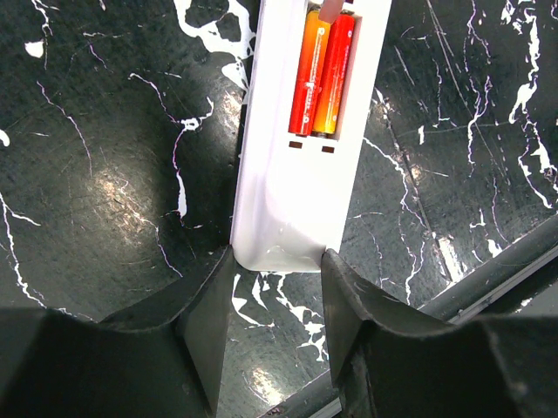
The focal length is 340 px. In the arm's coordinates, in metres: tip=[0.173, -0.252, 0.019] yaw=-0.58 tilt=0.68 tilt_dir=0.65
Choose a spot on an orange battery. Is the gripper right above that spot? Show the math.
Orange battery: at (316, 30)
Spot straight below the gripper: (275, 256)
Offset right in the image ~ 0.012 m
Offset up in the image ~ 0.089 m
Image right, in the arm's axes = (cos(yaw), sin(yaw)) = (cos(-0.58), sin(-0.58)) = (0.836, -0.548)
Image up, in the arm's axes = (-sin(yaw), cos(yaw)) = (0.548, 0.836)
Move = offset right * image right + offset up * image up = 0.012 * (0.836, -0.548) + 0.089 * (0.548, 0.836) = (0.059, 0.068) m
Goal = tip + move = (0.173, -0.252) + (0.059, 0.068) = (0.232, -0.184) m
Distance to move = sqrt(0.059**2 + 0.068**2) = 0.090 m
Lined up (within 0.02 m)? 0.090 >= 0.02, so no
